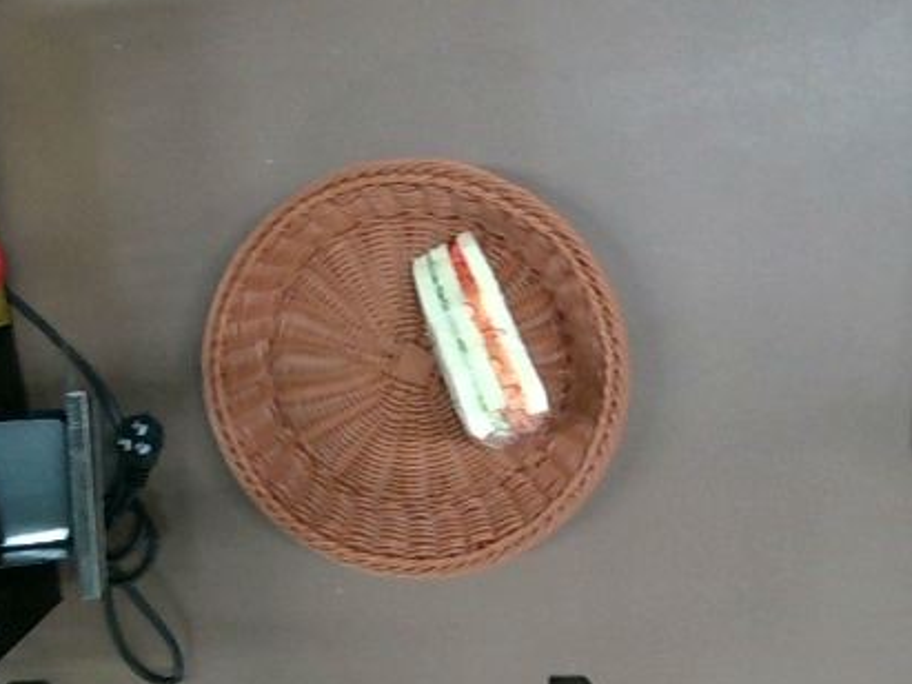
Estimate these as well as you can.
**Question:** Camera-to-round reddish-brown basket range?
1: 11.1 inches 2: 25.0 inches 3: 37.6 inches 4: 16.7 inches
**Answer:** 2

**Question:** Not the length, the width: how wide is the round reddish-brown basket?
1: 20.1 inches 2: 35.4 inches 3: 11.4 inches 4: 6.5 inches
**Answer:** 3

